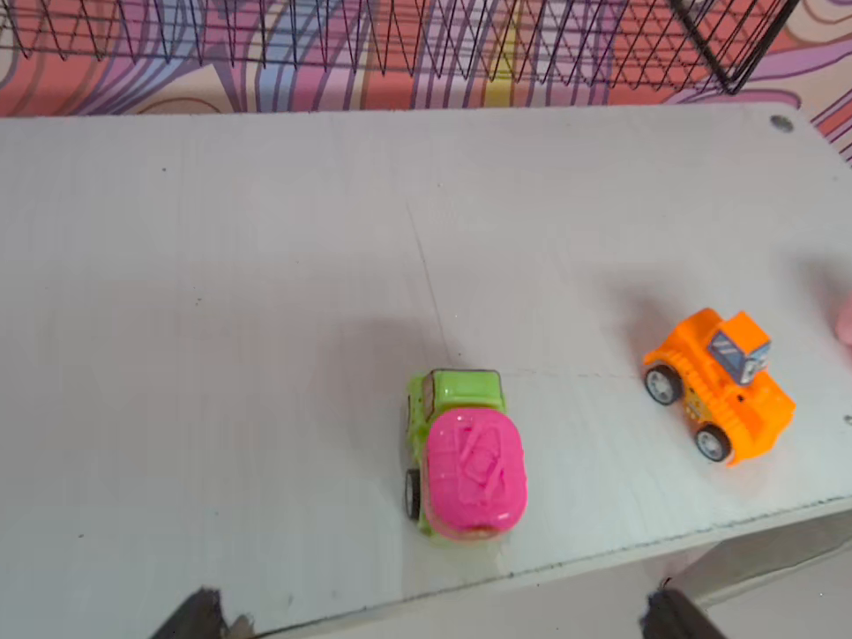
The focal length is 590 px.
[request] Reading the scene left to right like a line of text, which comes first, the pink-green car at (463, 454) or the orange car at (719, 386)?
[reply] The pink-green car
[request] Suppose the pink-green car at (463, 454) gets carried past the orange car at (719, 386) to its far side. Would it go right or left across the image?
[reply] Right
